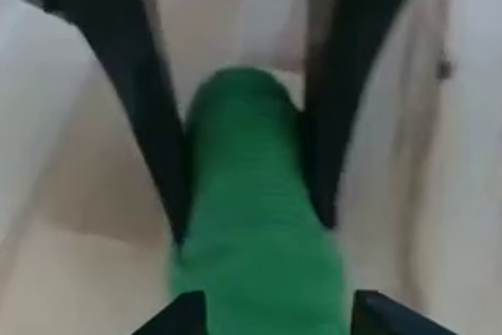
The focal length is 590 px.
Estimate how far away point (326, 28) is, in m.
0.15
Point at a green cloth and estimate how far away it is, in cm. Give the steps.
Pixel: (259, 257)
Edge pixels: (171, 287), (335, 246)
Span in the image = sqrt((335 - 171)^2 + (287 - 246)^2) = 169 px
Actual span: about 4.3 cm
Depth = focal length * actual span / span in the image = 590 * 4.3 / 169 = 15.0 cm
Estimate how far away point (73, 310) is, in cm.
17.6
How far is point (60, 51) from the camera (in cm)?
23.2
